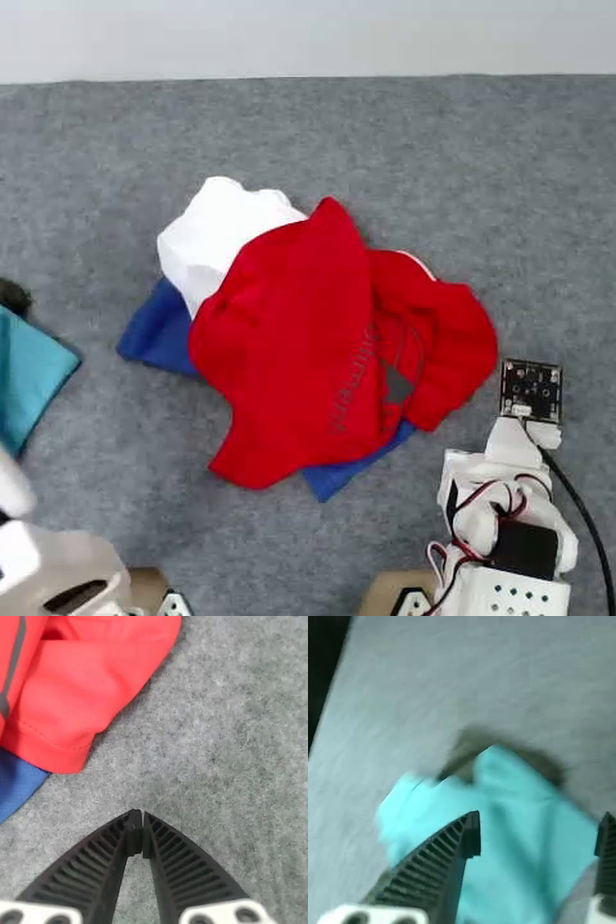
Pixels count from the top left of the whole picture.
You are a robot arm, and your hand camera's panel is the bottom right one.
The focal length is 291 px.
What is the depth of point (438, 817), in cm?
32.5
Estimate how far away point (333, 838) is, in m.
0.36
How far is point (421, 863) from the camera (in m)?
0.10
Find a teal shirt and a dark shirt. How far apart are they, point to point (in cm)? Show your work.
Teal shirt: at (518, 821), depth ≈ 30.1 cm
Dark shirt: at (480, 741), depth ≈ 33.1 cm
Gap across the image ≈ 9.5 cm
Depth gap = 33.1 - 30.1 = 3.0 cm
Distance = √(gap across the image² + depth gap²) = √(9.5² + 3.0²) = 10.0 cm
